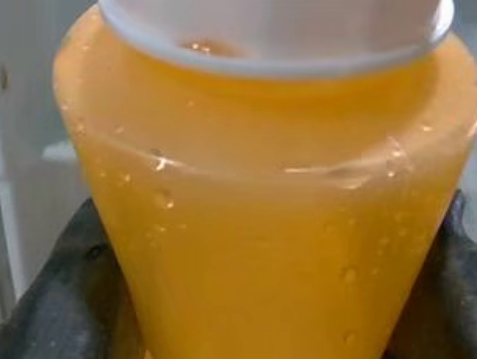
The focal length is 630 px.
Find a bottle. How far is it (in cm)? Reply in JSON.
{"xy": [271, 96], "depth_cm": 6.0}
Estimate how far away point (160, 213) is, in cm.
6.1
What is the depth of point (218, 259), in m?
0.062
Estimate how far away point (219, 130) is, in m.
0.059
